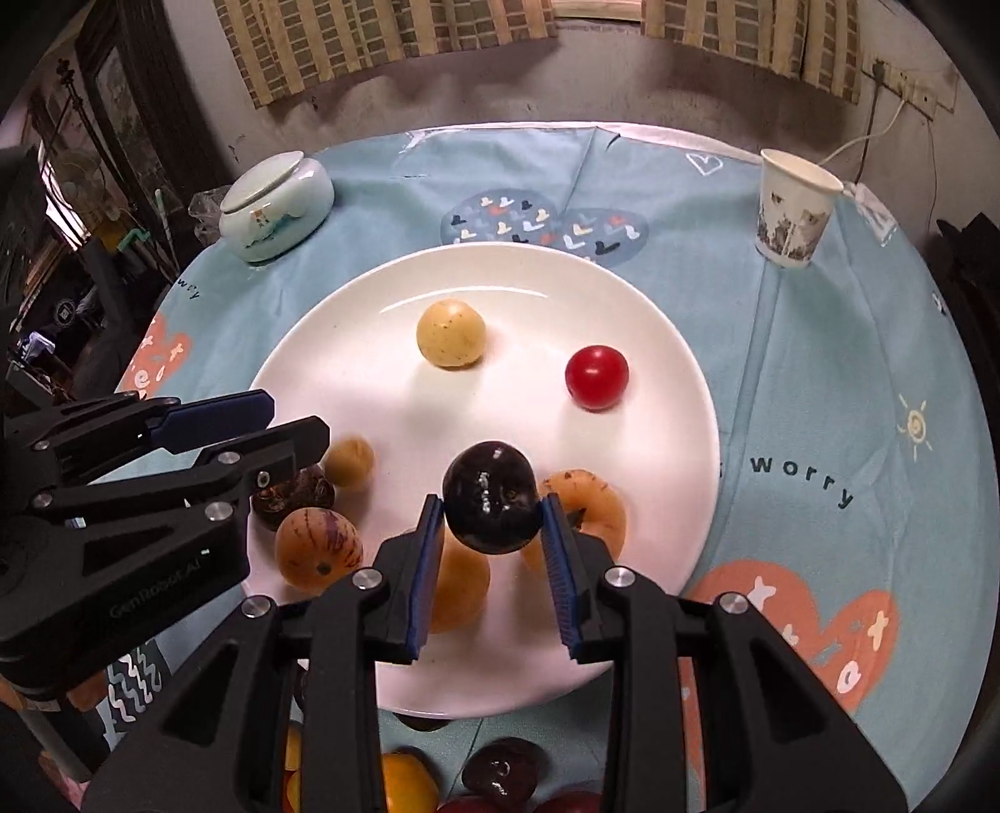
Input: distance from the plate at x=352, y=365 to the red tomato at x=595, y=371? No need to be exact.
Output: Approximately 0.15 metres.
Input: How wide is the red tomato at x=595, y=371 where the fingers would close on it? No need to be exact.
Output: That'd be about 0.03 metres.
Input: Of the plate and the red tomato at x=595, y=371, which sits deeper in the scene?
Output: The plate, it's more distant.
